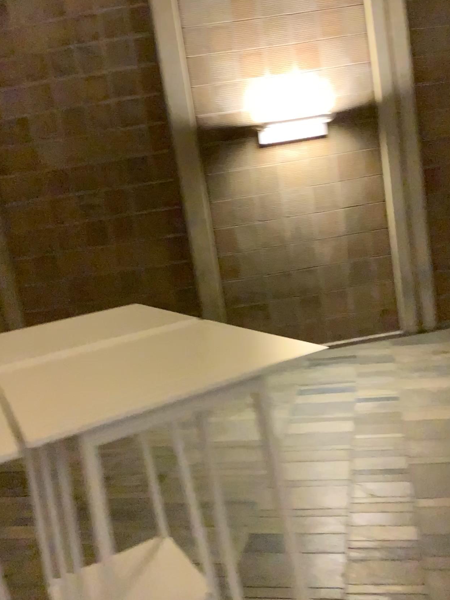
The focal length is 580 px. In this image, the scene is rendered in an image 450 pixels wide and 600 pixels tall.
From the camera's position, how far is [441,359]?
15.4ft

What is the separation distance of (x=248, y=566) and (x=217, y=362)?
60.6 inches

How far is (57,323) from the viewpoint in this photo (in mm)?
1891

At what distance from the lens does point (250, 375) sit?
114 centimetres

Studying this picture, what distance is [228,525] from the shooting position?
8.78ft

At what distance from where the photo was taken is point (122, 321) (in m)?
1.79

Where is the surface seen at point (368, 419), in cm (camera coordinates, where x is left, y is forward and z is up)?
(-91, 370, -76)

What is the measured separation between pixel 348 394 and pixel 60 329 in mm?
2853

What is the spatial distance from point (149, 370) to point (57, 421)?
0.28m

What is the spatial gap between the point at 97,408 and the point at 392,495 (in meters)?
2.15

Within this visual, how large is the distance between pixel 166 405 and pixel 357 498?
6.64ft

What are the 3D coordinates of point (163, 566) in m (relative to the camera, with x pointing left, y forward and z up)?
(0.21, 2.00, -0.91)

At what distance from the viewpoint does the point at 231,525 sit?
2.69 meters

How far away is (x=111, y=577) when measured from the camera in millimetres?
2001

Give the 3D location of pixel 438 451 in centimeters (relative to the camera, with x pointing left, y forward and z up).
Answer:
(-116, 314, -82)

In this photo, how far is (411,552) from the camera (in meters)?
2.35

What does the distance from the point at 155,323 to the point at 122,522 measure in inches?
64.9

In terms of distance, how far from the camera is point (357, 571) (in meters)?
2.28
